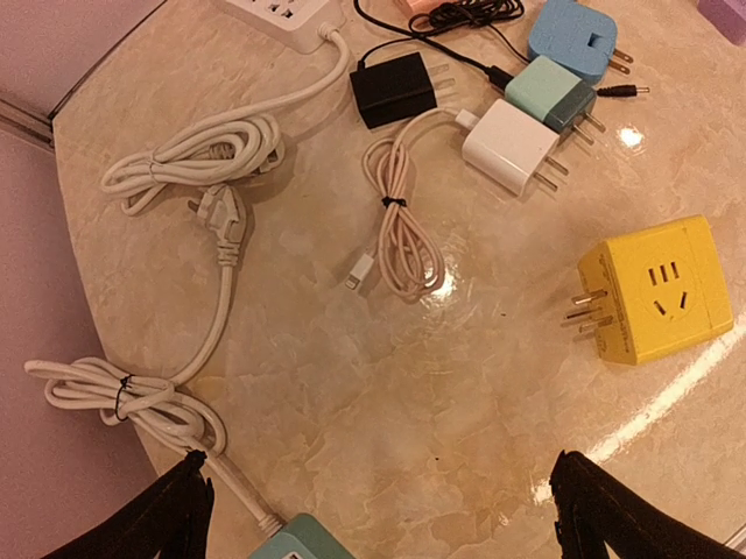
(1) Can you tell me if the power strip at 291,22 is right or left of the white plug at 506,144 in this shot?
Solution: left
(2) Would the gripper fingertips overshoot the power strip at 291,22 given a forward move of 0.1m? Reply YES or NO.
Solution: NO.
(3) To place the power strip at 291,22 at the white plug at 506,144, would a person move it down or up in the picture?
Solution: down
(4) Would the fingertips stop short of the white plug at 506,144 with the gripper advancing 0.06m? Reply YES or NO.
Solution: YES.
